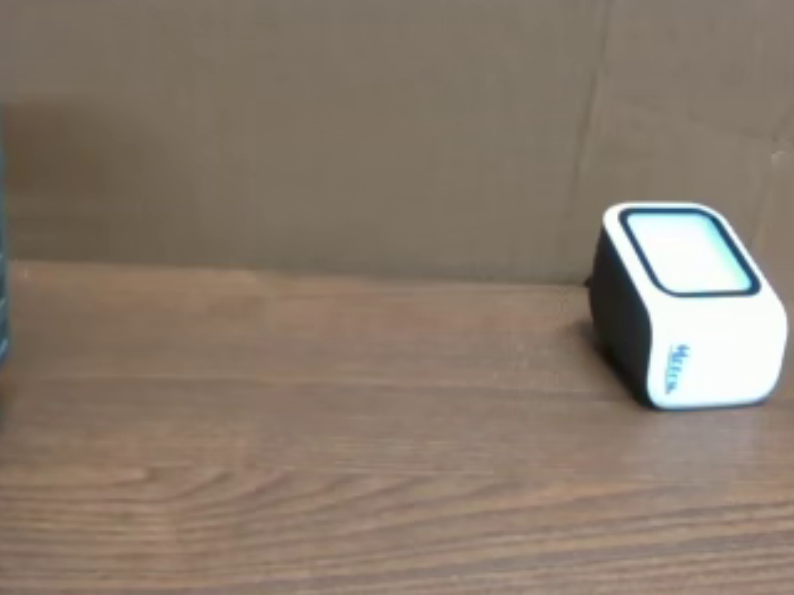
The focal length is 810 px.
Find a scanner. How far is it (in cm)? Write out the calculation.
Pixel: (688, 303)
Edge pixels: (591, 306), (782, 306)
Apparent size = 782 - 591 = 191 px
Actual size ~ 11.5 cm
Distance from the camera = focal length * actual size / apparent size = 810 * 11.5 / 191 = 48.8 cm
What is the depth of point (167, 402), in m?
0.448
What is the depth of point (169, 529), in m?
0.359
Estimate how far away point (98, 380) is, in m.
0.460
